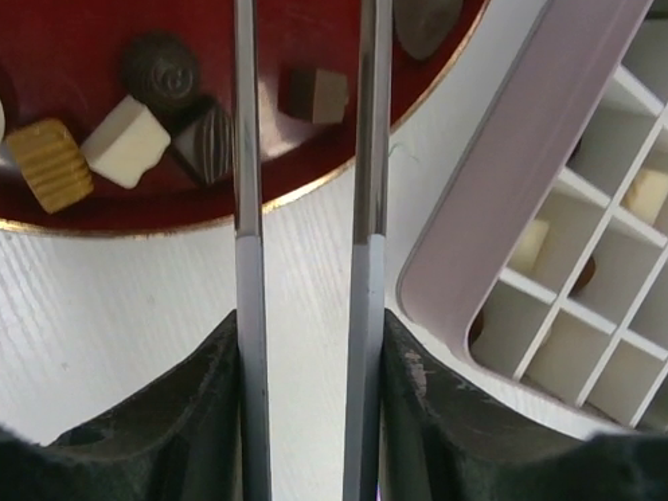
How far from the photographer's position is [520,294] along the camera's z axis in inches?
10.63

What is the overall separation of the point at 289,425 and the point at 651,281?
0.186m

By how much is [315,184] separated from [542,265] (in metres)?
0.117

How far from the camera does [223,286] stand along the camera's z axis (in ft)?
0.822

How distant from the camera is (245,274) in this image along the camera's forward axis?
113 millimetres

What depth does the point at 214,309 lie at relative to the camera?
252 millimetres

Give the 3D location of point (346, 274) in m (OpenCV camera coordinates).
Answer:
(0.005, 0.011, 0.272)

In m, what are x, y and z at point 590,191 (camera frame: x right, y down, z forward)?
(0.108, -0.025, 0.247)

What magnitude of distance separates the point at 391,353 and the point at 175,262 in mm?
152

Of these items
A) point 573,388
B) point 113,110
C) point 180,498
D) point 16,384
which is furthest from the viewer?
point 573,388

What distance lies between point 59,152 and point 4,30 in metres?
0.048

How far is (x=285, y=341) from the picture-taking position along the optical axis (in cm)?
27.0

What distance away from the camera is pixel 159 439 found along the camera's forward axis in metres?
0.067

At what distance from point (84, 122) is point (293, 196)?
3.19 inches

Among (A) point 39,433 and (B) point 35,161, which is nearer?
(B) point 35,161

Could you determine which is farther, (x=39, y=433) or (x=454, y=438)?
(x=39, y=433)

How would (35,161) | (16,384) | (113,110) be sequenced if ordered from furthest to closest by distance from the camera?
(16,384) → (113,110) → (35,161)

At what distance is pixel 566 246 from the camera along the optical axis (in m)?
0.263

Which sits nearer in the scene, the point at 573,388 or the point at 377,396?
the point at 377,396

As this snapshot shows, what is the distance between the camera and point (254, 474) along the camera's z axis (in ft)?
0.379

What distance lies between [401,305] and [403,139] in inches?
3.22

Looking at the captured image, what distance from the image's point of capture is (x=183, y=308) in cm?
24.7

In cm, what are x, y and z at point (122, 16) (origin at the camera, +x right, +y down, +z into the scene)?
(-7.5, -8.3, 20.3)
